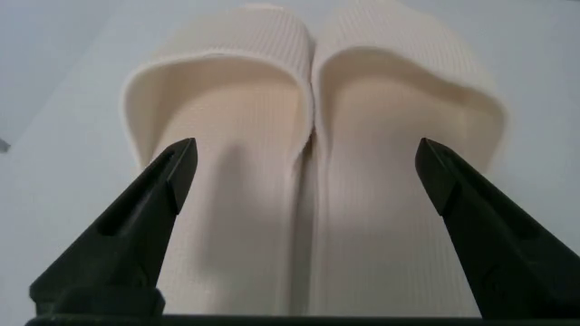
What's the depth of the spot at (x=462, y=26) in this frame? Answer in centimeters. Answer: 26.9cm
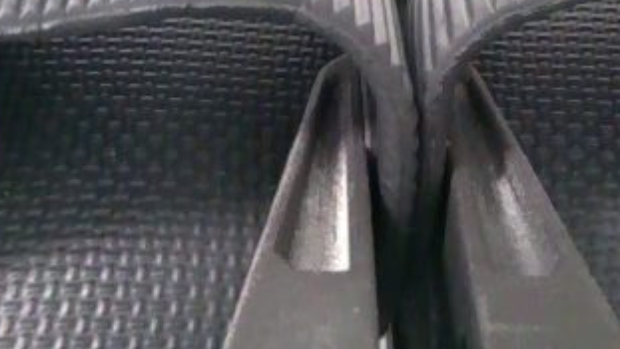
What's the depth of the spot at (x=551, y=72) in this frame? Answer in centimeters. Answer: 12.5cm
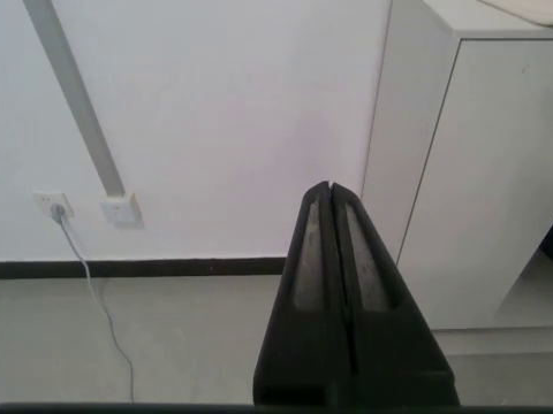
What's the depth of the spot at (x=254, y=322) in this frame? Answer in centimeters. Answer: 103.0cm
